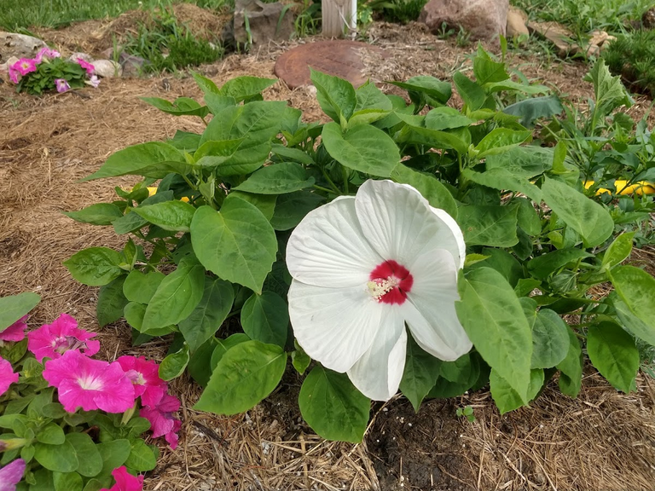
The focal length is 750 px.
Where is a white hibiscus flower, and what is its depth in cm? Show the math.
Pixel: (375, 283)
Edge pixels: (368, 395), (384, 181)
Apparent span = √((384 - 368)² + (395 - 181)²) = 215 px
Physical span ≈ 21.6 cm
Distance from the camera = focal length × physical span / apparent span = 750 × 21.6 / 215 = 75.3 cm
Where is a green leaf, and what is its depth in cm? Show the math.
Pixel: (497, 326)
Edge pixels: (473, 271), (526, 401)
Apparent span = √((526 - 473)² + (401 - 271)²) = 140 px
Physical span ≈ 12.5 cm
Distance from the camera = focal length × physical span / apparent span = 750 × 12.5 / 140 = 67.0 cm
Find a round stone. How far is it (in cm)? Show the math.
Pixel: (326, 61)
Edge pixels: (275, 68), (388, 54)
Apparent span = √((388 - 275)² + (68 - 54)²) = 114 px
Physical span ≈ 30.3 cm
Distance from the camera = focal length × physical span / apparent span = 750 × 30.3 / 114 = 199.3 cm
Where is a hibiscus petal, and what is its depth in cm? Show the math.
Pixel: (405, 222)
Edge pixels: (356, 198), (465, 254)
Apparent span = √((465 - 356)² + (254 - 198)²) = 123 px
Physical span ≈ 11.8 cm
Distance from the camera = focal length × physical span / apparent span = 750 × 11.8 / 123 = 72.0 cm
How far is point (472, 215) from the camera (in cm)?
80.2
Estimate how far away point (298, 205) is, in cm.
87.2
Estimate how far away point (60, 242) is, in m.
1.237
